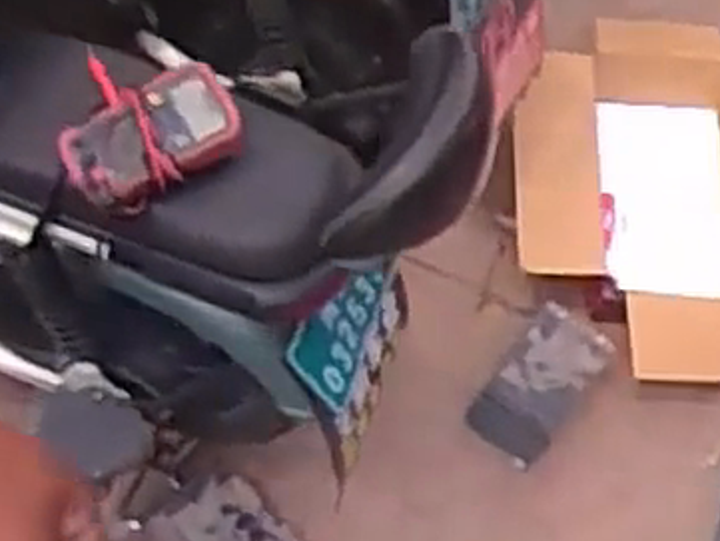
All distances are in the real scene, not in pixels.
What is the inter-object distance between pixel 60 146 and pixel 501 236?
80.8 cm

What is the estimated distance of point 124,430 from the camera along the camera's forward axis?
4.581 feet

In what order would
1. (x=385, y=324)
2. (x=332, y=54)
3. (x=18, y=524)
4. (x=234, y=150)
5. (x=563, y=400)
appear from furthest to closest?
(x=563, y=400), (x=332, y=54), (x=385, y=324), (x=234, y=150), (x=18, y=524)

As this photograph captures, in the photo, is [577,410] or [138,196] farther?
[577,410]

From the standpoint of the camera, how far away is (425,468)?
171.5cm

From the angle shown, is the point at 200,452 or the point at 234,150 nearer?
the point at 234,150

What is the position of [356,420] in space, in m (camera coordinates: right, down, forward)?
(-0.004, 0.137, 1.323)

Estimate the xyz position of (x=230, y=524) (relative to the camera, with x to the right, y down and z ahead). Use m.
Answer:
(-0.138, 0.269, 1.526)

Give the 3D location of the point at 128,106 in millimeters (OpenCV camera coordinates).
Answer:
(-177, -125, 1105)

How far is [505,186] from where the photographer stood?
1773 mm

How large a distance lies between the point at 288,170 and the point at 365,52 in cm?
46.5

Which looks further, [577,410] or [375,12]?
[577,410]

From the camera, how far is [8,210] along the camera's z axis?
3.805 ft

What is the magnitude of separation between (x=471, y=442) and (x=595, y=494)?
15.8 cm

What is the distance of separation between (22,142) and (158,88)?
0.398ft

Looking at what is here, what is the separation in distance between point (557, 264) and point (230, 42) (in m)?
0.487

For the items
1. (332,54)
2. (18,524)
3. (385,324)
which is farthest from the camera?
(332,54)

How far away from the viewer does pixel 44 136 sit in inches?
44.72

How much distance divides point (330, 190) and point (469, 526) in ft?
2.386

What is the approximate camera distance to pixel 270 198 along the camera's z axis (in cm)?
108.6

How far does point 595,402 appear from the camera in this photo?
173.9 centimetres

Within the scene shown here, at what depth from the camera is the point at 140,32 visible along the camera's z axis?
62.02 inches

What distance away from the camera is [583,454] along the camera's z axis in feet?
5.684
